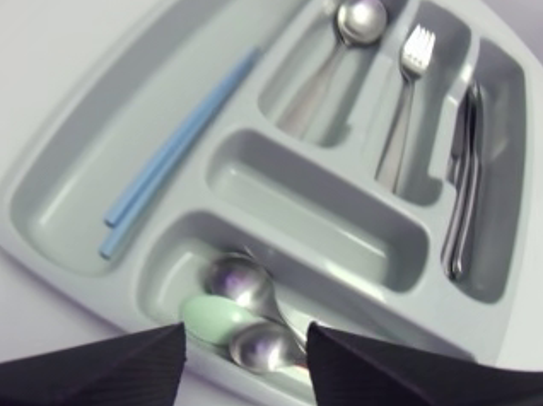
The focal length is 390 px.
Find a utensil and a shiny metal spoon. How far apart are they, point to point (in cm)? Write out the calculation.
Utensil: at (135, 198), depth ≈ 21.3 cm
Shiny metal spoon: at (263, 350), depth ≈ 18.4 cm
Offset in the image plane ≈ 10.5 cm
Depth offset = 21.3 − 18.4 = 2.9 cm
Total distance = √(offset in the image plane² + depth offset²) = √(10.5² + 2.9²) = 10.9 cm
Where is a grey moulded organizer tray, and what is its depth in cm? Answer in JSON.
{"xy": [272, 193], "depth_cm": 22.2}
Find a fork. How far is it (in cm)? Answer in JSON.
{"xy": [415, 53], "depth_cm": 29.9}
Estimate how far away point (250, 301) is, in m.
0.194
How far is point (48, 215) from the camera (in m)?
0.202
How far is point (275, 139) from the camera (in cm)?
19.7
